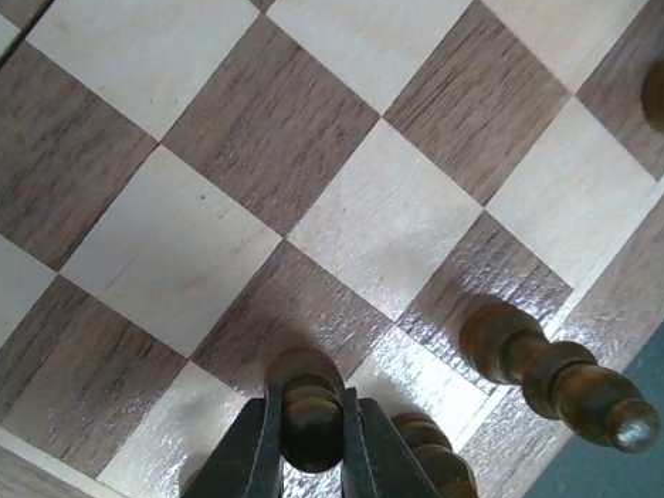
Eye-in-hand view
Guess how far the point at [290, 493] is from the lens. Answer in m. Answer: 0.120 m
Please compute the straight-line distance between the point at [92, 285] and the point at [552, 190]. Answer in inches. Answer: 3.8 in
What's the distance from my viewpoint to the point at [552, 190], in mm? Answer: 121 mm
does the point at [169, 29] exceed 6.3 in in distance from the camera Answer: No
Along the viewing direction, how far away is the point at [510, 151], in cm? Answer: 11.7 cm
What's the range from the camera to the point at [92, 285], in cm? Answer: 10.3 cm
